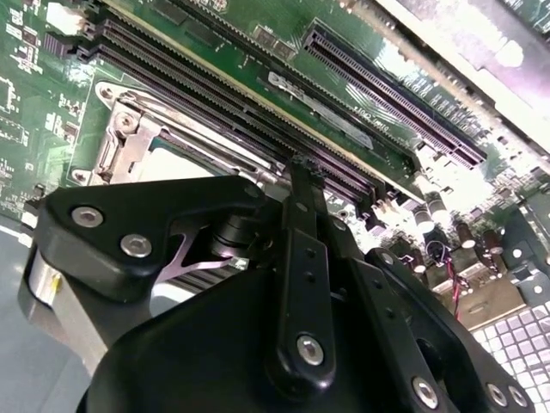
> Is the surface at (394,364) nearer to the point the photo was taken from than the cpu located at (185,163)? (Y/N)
Y.
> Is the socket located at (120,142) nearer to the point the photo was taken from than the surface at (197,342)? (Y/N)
N.
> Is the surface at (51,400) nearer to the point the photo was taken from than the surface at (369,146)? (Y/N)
N.
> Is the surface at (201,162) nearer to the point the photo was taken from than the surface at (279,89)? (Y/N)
N.
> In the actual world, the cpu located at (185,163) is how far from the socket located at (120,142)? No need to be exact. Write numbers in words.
Three centimetres.
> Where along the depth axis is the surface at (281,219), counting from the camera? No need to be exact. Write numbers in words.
Eleven centimetres.
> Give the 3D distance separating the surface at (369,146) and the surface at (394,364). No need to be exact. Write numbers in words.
Eight centimetres.
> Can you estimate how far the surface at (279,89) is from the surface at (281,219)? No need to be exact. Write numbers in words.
Four centimetres.
